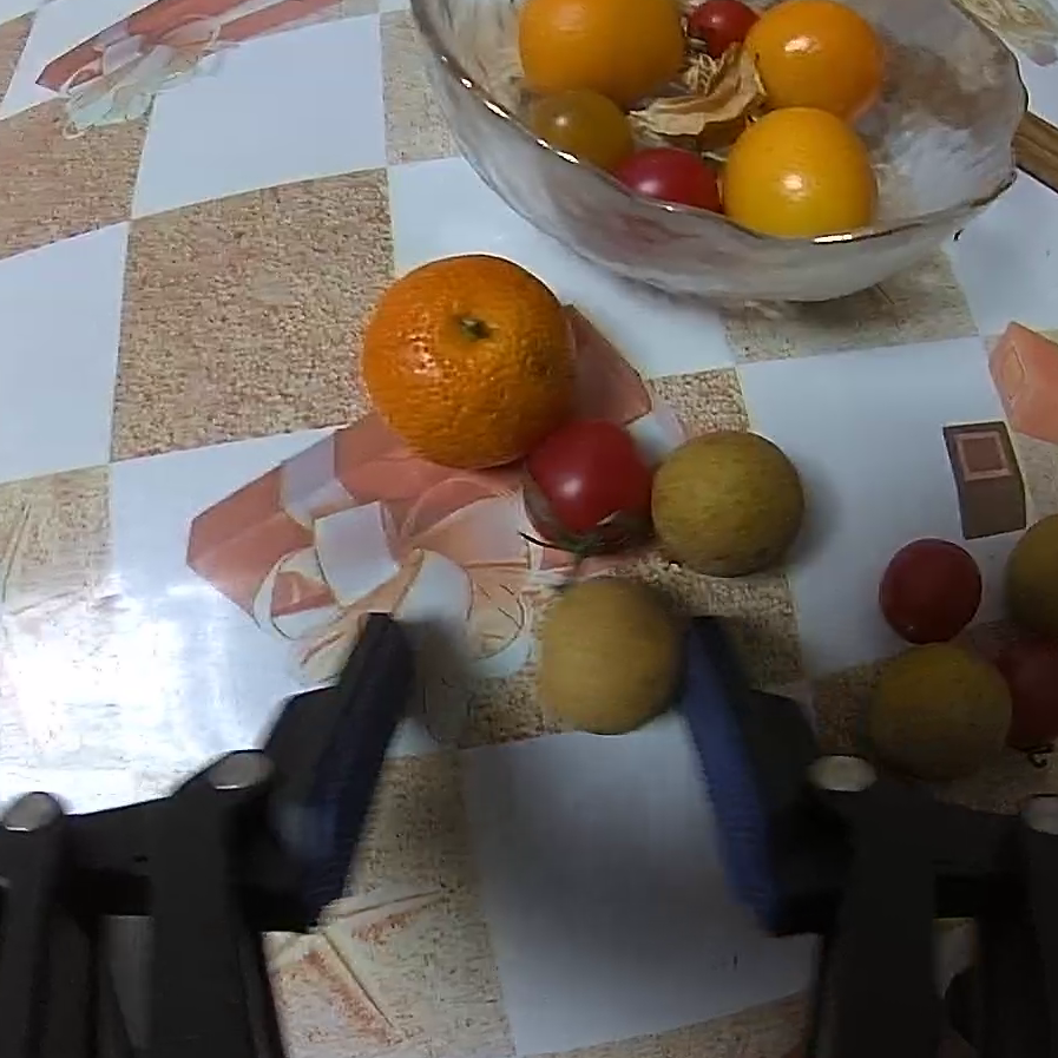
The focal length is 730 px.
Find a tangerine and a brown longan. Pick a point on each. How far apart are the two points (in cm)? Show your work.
Tangerine: pixel (468, 357), depth ≈ 11.3 cm
Brown longan: pixel (610, 670), depth ≈ 10.8 cm
Gap across the image ≈ 5.3 cm
Depth gap = 11.3 - 10.8 = 0.5 cm
Distance = √(gap across the image² + depth gap²) = √(5.3² + 0.5²) = 5.3 cm
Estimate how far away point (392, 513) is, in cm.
13.3
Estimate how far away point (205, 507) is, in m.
0.132
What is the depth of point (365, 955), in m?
0.106
